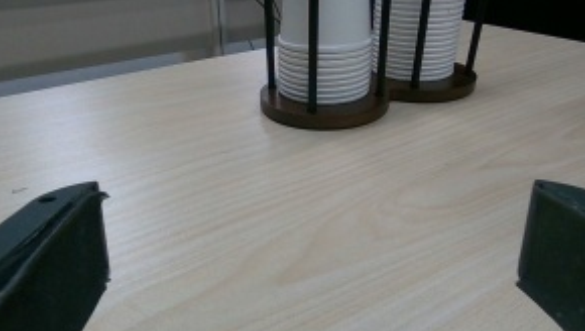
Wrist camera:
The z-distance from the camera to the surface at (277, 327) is 16.7 cm.
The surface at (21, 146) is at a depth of 30.5 cm.
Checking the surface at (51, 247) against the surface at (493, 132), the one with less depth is the surface at (51, 247).
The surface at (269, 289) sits 18.4 cm from the camera.
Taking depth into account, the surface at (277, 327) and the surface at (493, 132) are 23.0 cm apart.
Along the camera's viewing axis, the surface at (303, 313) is 17.3 cm out.
